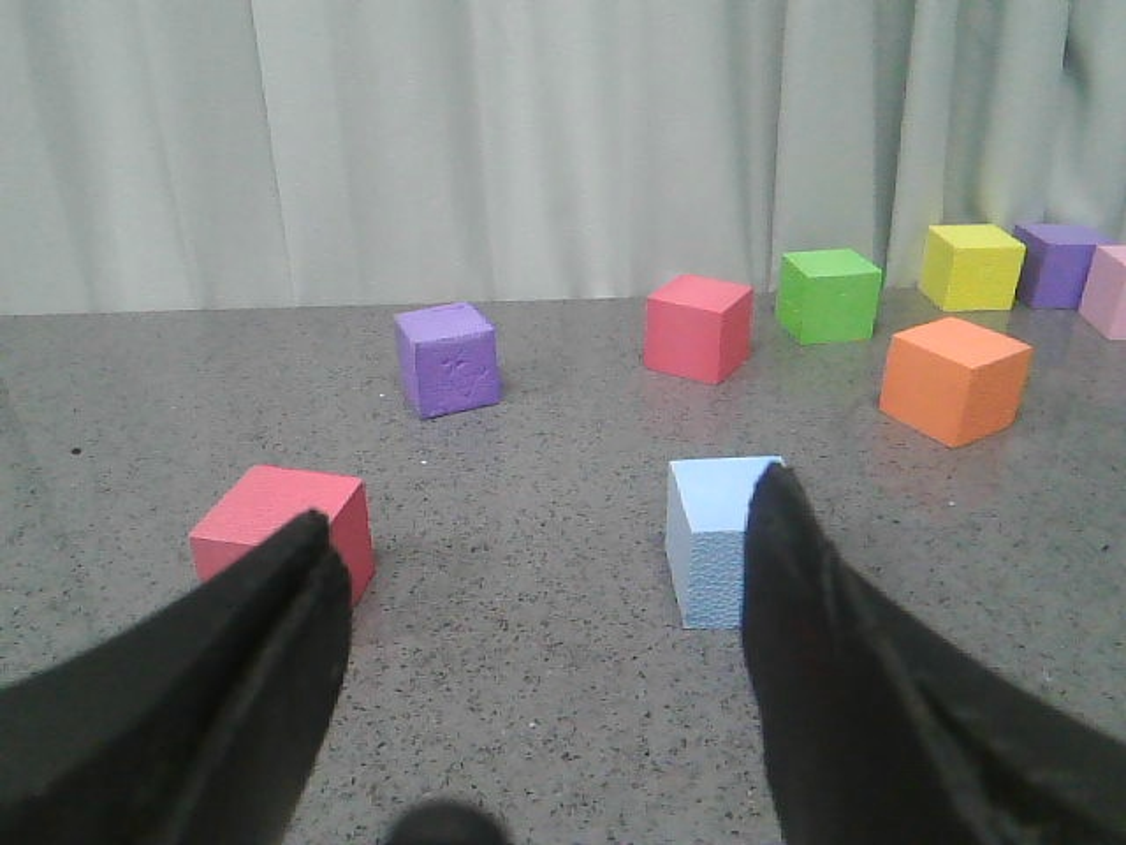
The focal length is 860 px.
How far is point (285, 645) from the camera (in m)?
0.090
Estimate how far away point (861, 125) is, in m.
0.746
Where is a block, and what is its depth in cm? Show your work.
Pixel: (956, 374)
Edges: (887, 360), (1018, 404)
Span in the image = sqrt((1018 - 887)**2 + (404 - 360)**2) = 138 px
True span ~ 8.8 cm
Distance from the camera = focal length * true span / span in the image = 860 * 8.8 / 138 = 54.8 cm
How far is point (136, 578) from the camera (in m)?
0.468
